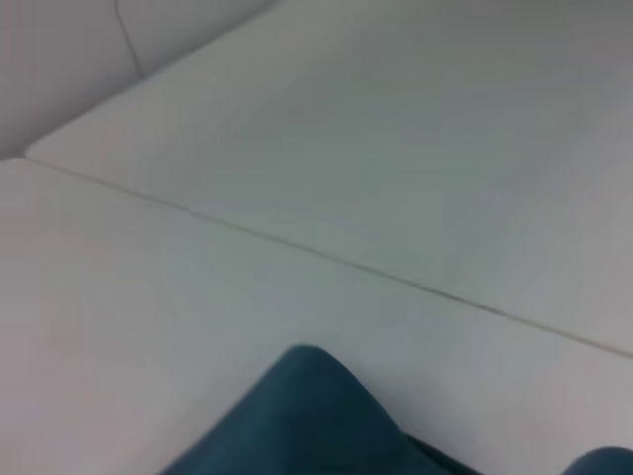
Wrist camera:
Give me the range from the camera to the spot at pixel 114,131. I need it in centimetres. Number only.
72.1

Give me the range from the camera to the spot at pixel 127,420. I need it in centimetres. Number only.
36.4

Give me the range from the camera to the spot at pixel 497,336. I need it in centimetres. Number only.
36.1

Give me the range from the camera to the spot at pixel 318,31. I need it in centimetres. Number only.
86.2

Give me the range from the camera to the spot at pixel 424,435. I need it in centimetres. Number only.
31.7

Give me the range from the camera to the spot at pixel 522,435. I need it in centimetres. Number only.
30.8

